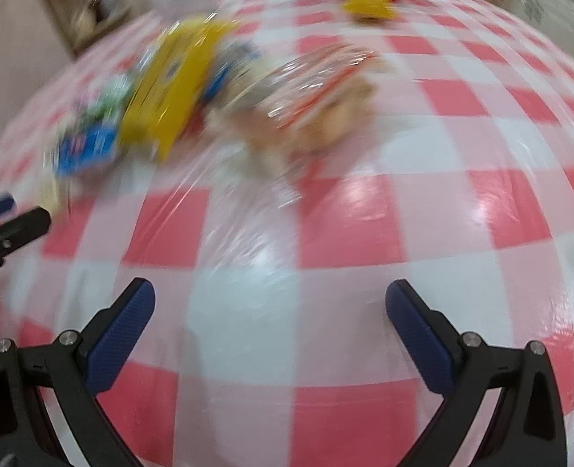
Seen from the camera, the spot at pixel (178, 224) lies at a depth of 6.4 in.
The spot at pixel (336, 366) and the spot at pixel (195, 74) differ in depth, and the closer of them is the spot at pixel (336, 366).
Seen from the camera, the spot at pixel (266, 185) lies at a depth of 6.6 in.
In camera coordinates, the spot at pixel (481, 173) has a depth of 5.8 in.
